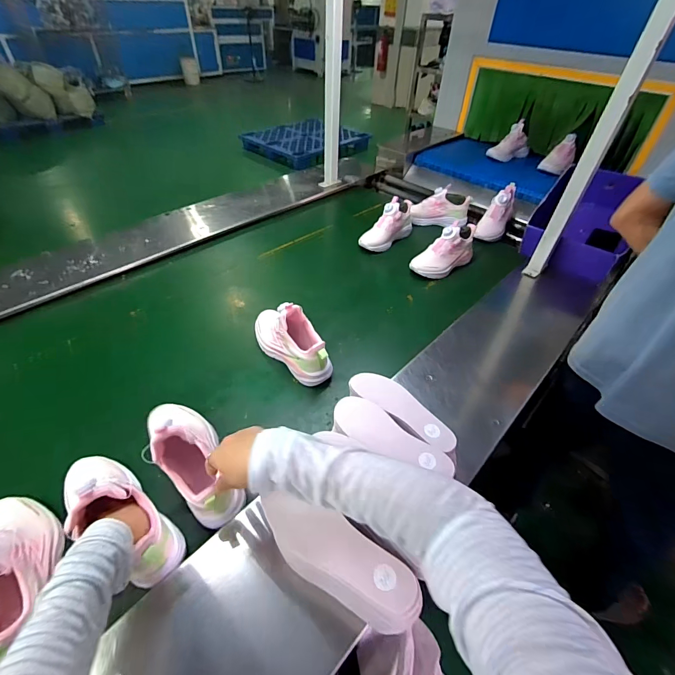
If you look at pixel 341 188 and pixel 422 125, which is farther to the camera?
pixel 422 125

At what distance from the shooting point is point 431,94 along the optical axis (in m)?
2.050

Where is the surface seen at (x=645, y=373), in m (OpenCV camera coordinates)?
(0.529, 0.061, 0.613)

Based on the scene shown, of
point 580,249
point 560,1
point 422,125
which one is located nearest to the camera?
point 580,249

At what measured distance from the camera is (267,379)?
0.797 m

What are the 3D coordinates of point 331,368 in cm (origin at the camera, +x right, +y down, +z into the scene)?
(-1.3, 6.7, 77.7)

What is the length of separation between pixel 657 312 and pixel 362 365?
534 mm

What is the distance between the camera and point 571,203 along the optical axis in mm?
903

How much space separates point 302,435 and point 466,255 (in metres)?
0.889

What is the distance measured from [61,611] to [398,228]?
114.3cm

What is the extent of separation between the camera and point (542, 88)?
142.3 cm

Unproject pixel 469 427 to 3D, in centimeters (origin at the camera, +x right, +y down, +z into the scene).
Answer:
(25.3, 17.2, 68.8)

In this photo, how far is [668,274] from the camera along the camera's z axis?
1.872ft

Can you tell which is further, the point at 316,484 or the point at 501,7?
the point at 501,7

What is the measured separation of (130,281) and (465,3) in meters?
1.673

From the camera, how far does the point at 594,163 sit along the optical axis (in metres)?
0.827

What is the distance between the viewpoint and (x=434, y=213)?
127.6 centimetres

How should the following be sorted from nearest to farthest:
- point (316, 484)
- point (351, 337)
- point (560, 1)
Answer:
point (316, 484)
point (351, 337)
point (560, 1)

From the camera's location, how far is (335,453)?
1.288 ft

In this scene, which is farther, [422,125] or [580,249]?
[422,125]

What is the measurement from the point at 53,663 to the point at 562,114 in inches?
76.94

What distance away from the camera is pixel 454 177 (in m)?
1.494

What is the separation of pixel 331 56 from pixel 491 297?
94.3 centimetres
